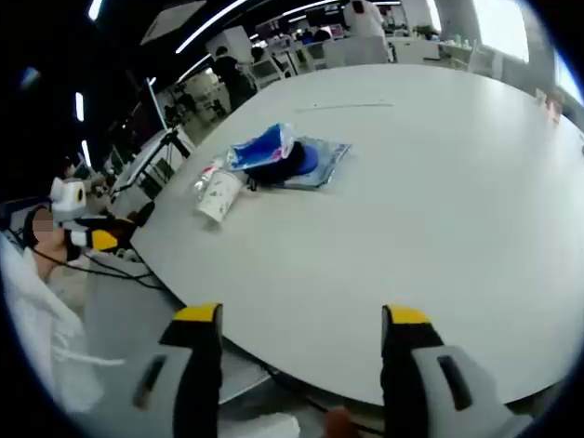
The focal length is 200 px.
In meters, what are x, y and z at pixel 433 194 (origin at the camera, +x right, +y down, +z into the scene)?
(0.196, -0.034, 0.217)

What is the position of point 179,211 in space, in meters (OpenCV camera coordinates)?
(-0.298, -0.020, 0.453)

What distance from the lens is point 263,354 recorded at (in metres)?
0.185

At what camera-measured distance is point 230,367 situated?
0.593ft

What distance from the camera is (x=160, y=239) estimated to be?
16.54 inches

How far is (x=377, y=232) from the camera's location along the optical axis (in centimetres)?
22.4

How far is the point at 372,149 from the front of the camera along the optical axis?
0.315m

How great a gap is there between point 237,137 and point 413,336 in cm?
65.6

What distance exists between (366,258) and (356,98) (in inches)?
19.37

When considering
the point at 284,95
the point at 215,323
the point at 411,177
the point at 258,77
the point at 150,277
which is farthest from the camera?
the point at 258,77

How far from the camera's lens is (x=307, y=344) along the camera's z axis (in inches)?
6.98

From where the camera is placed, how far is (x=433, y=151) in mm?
259

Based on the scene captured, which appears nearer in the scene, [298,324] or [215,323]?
[215,323]

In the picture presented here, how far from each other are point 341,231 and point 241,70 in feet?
12.201

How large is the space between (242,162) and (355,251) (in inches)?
11.22

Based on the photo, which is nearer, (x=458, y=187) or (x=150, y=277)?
(x=458, y=187)

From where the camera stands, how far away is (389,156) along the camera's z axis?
0.289m

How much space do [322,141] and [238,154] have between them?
0.574ft

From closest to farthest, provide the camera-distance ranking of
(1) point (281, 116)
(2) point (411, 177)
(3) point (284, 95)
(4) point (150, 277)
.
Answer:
(2) point (411, 177)
(4) point (150, 277)
(1) point (281, 116)
(3) point (284, 95)

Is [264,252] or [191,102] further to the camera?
[191,102]

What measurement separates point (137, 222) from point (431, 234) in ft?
2.638

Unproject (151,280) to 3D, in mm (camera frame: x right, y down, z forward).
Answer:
(-324, 138, 345)

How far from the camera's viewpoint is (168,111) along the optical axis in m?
4.005
